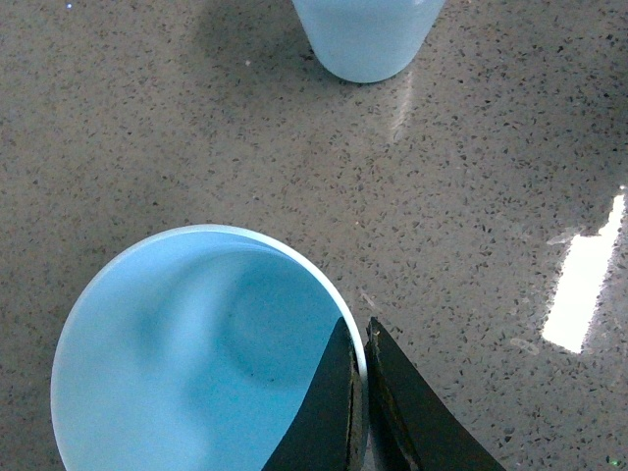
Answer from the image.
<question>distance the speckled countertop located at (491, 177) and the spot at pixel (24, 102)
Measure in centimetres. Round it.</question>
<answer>I get 26 centimetres.</answer>
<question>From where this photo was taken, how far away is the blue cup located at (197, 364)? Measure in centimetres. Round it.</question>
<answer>The camera is 15 centimetres from the blue cup located at (197, 364).</answer>
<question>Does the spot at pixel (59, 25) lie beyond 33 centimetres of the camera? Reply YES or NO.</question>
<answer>NO.</answer>
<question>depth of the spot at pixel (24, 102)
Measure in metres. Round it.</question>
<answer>0.22 metres, roughly.</answer>
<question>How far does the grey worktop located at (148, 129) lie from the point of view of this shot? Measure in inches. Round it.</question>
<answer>Roughly 8 inches.</answer>
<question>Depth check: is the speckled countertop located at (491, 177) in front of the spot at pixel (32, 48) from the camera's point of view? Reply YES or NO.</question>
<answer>YES.</answer>
